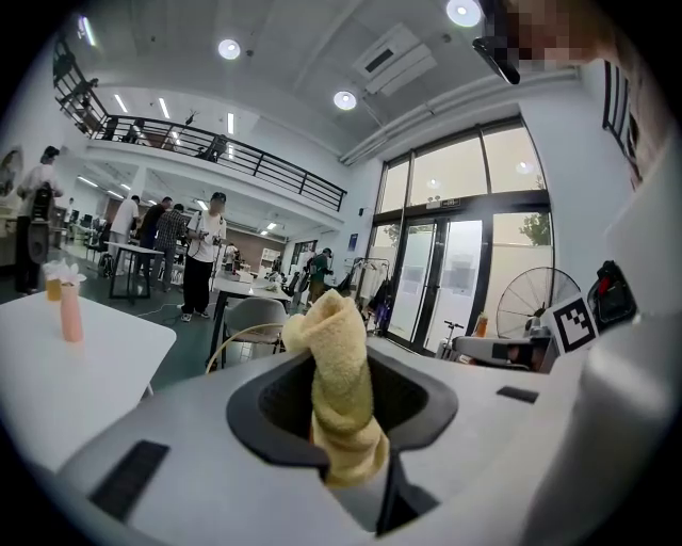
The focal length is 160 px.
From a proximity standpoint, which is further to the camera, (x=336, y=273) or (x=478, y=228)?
(x=336, y=273)

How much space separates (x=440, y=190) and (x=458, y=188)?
386mm

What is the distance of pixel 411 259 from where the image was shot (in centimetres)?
304.3

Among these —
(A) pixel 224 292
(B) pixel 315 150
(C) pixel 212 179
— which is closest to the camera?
(A) pixel 224 292

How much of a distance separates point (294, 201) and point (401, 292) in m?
3.368

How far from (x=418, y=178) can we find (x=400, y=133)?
1.441 m

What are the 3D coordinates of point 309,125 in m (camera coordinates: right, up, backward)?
(-0.892, 4.350, -3.889)

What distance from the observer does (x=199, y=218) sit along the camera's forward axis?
1.542m

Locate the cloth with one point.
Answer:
(339, 384)

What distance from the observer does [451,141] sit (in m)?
2.612

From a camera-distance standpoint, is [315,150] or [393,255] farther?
[315,150]

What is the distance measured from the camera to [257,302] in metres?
0.915

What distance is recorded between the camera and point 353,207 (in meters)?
4.580

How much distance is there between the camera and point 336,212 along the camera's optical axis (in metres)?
4.622

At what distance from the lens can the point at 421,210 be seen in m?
2.968

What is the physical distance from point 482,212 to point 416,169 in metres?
2.094

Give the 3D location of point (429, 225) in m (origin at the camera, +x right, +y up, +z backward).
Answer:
(1.787, 0.830, -2.845)

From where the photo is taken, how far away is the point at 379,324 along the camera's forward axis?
9.998 feet
